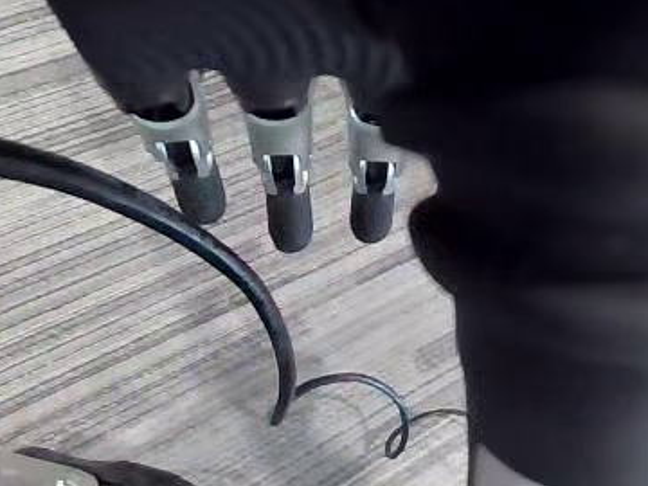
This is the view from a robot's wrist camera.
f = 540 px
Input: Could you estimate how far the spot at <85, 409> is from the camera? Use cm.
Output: 54.3 centimeters.
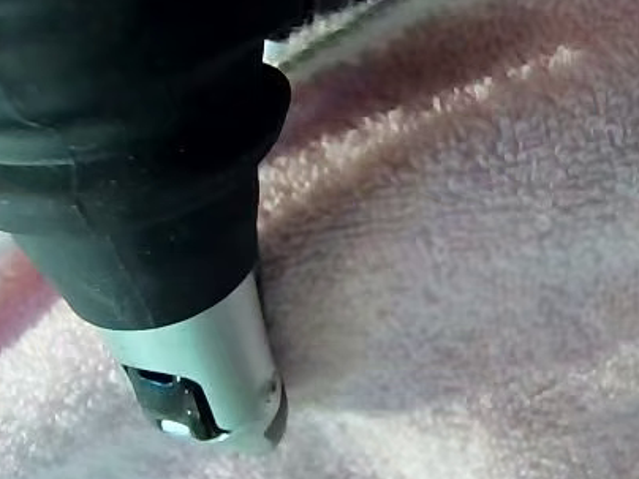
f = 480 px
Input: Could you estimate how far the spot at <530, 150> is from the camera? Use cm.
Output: 8.2 centimeters.
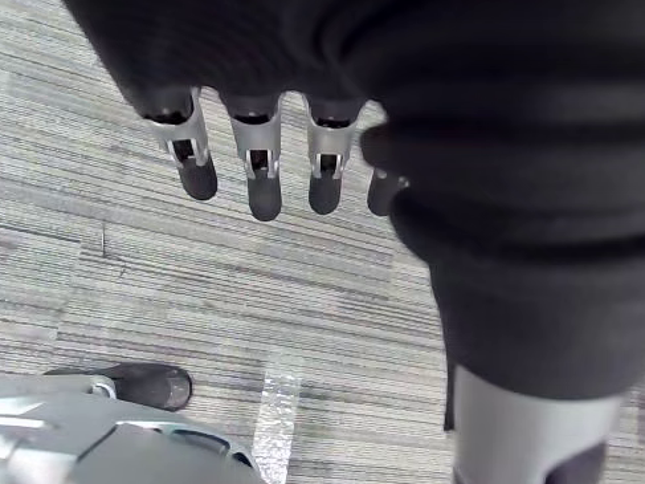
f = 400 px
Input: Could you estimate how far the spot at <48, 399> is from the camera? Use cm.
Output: 19.4 centimeters.
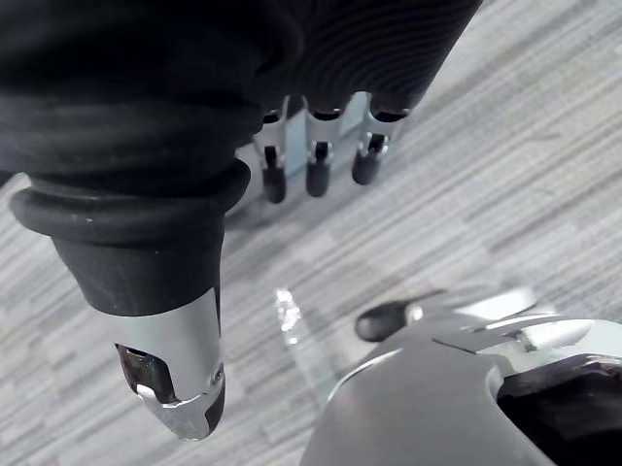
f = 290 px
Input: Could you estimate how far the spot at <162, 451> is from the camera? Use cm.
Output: 62.5 centimeters.
